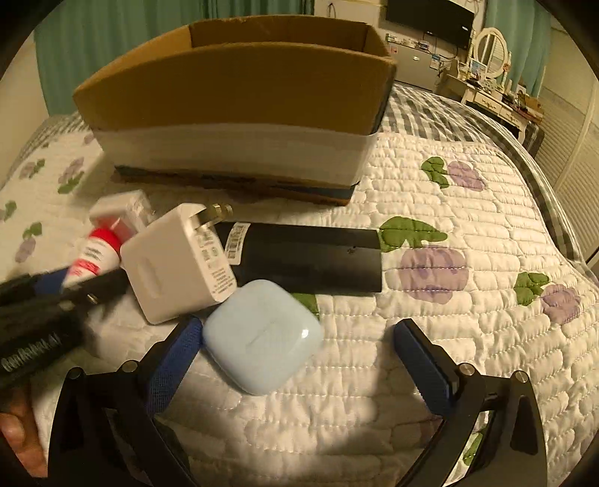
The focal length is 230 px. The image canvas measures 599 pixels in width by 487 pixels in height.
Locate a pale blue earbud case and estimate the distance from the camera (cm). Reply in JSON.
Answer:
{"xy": [262, 336], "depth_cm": 8.9}

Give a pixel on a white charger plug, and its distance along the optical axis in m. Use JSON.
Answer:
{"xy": [176, 262], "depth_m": 0.091}

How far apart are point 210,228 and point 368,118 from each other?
0.093m

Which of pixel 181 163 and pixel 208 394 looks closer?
pixel 208 394

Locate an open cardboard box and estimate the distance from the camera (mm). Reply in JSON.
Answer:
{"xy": [236, 112], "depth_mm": 97}

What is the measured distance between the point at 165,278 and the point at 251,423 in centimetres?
7.4

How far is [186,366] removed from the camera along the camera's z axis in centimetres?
8.2

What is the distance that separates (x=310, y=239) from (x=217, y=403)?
0.306 feet

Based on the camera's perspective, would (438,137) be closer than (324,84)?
No

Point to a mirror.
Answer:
(490,49)

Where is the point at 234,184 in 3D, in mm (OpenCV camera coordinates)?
(-44, -46, 152)

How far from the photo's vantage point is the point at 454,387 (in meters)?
0.054

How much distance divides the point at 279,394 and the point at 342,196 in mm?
122

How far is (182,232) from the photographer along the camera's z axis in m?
0.090

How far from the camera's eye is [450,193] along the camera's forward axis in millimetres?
155

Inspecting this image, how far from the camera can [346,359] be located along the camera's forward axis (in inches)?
3.71

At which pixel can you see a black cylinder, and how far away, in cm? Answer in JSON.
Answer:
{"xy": [310, 257], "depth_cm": 11.7}

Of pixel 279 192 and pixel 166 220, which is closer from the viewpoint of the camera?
pixel 166 220

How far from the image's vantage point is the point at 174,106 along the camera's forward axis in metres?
0.091

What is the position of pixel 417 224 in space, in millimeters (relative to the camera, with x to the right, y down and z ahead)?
(79, -17, 138)

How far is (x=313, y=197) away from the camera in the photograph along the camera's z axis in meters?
0.153

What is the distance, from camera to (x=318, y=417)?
0.254 ft

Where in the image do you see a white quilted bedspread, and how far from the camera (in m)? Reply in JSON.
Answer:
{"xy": [449, 299], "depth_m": 0.106}
